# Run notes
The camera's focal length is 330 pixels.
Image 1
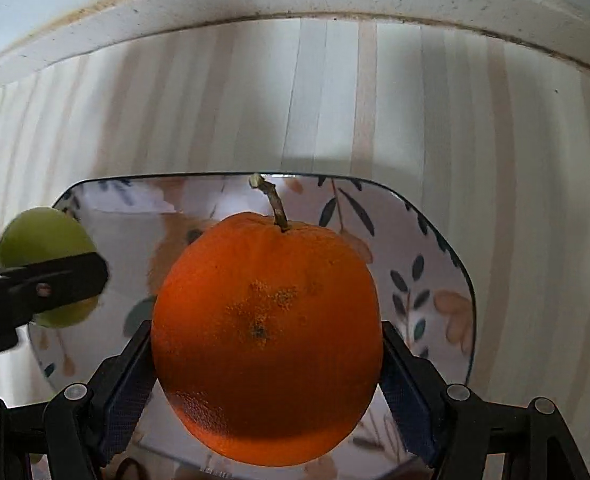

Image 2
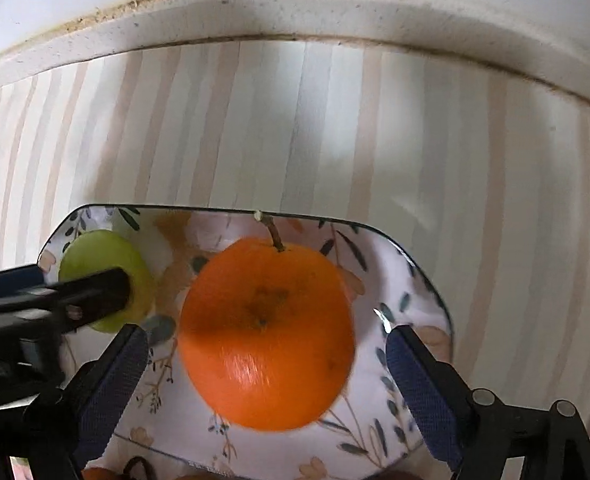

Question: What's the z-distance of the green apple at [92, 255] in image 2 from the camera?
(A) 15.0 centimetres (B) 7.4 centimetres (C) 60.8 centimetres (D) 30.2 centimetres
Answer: (A)

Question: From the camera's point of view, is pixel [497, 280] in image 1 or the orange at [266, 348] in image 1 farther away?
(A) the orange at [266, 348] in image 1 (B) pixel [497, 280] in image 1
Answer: (B)

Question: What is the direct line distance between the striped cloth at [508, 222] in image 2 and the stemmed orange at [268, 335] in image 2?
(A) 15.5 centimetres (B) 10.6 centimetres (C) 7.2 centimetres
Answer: (A)

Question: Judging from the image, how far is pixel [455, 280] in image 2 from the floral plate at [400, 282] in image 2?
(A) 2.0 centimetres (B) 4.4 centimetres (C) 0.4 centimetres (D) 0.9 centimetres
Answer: (B)

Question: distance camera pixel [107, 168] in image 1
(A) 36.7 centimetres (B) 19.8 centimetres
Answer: (B)

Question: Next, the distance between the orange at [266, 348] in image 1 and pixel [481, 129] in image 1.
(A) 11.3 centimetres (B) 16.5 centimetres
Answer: (B)

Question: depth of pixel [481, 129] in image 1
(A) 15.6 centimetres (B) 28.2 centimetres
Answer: (A)

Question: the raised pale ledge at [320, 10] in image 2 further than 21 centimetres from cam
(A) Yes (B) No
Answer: (B)

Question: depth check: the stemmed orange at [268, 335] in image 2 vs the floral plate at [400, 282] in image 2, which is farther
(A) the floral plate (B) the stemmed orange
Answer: (A)

